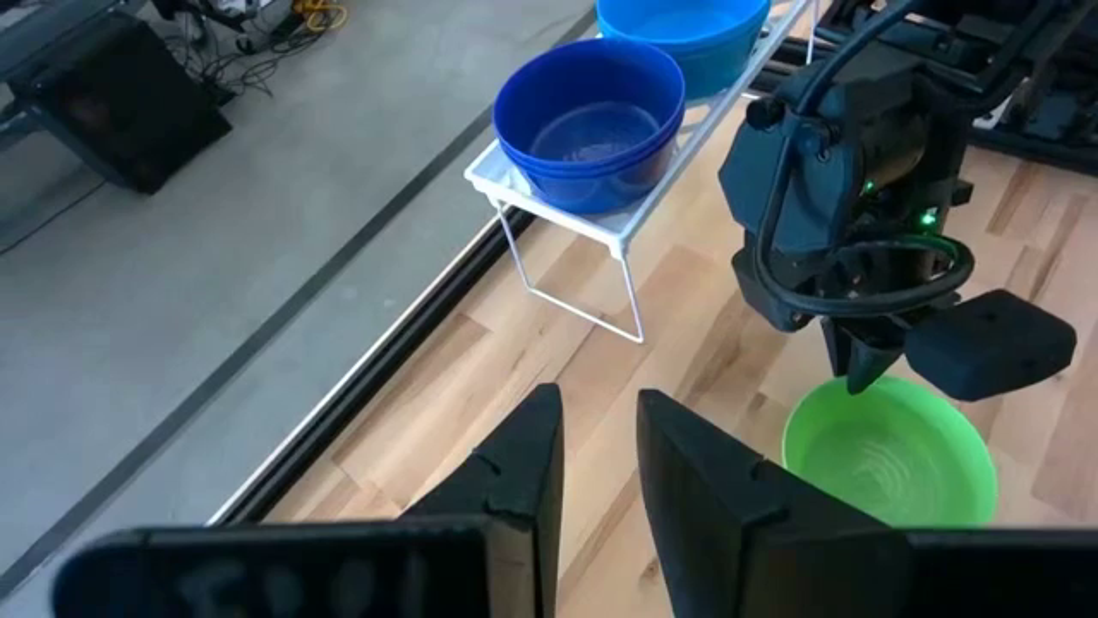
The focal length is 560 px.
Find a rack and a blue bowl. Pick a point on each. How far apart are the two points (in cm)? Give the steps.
Rack: at (493, 174), depth ~ 39.5 cm
Blue bowl: at (592, 102), depth ~ 39.9 cm
Difference in the image plane ~ 8.9 cm
Depth difference = 39.9 - 39.5 = 0.4 cm
Distance = sqrt(difference in the image plane**2 + depth difference**2) = sqrt(8.9**2 + 0.4**2) = 8.9 cm
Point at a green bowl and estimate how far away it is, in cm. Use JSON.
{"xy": [882, 445], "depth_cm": 38.6}
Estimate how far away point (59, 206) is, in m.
2.345
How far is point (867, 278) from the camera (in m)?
0.286
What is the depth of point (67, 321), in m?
1.941
